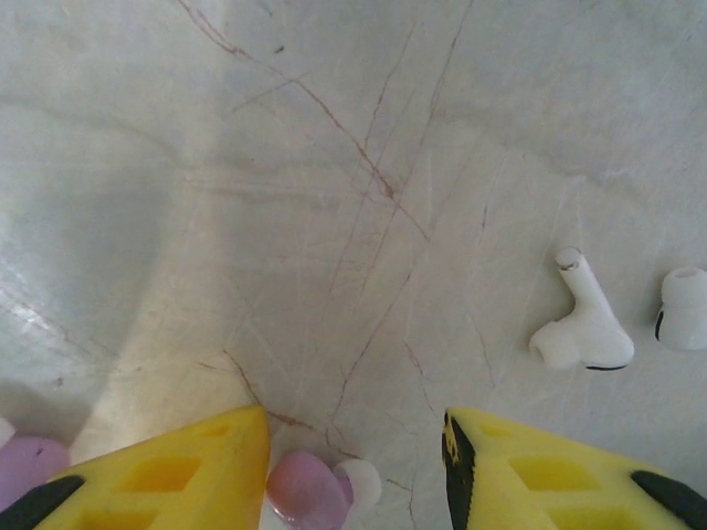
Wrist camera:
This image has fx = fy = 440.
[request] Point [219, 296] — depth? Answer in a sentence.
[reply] By my estimate, point [219, 296] is 8.0 cm from the camera.
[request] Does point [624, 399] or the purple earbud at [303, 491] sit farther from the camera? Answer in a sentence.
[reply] Comparing how far point [624, 399] and the purple earbud at [303, 491] are from the camera, the farther is point [624, 399].
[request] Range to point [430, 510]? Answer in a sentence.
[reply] Point [430, 510] has a depth from the camera of 12.3 cm.
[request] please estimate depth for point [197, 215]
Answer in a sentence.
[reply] From the viewpoint of this photo, point [197, 215] is 7.3 cm away.
